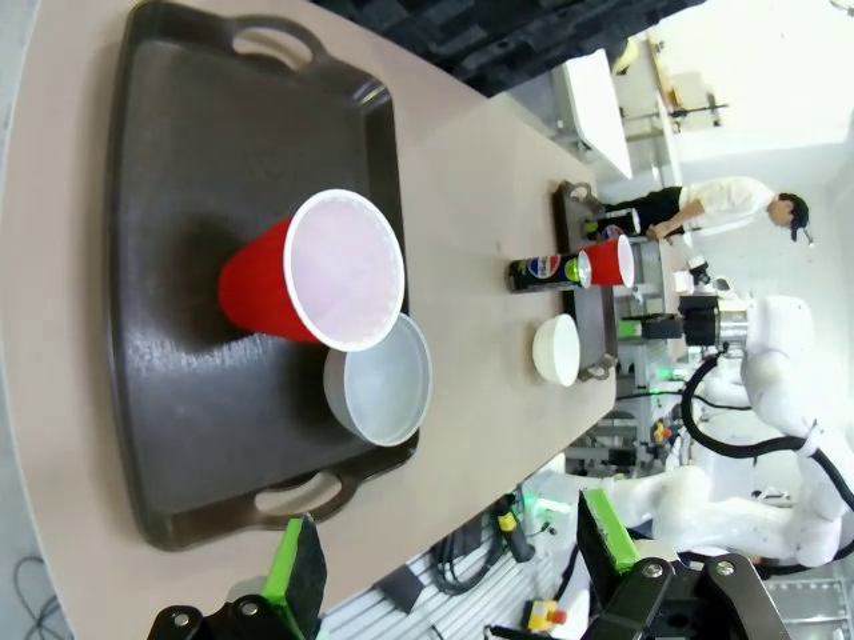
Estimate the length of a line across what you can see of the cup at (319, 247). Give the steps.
True size ≈ 9.5 cm
Edge pixels: (299, 341), (332, 189)
Apparent size = sqrt((332 - 299)^2 + (341 - 189)^2) = 156 px
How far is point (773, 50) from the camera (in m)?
2.876
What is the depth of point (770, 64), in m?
2.940
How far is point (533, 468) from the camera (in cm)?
75.4
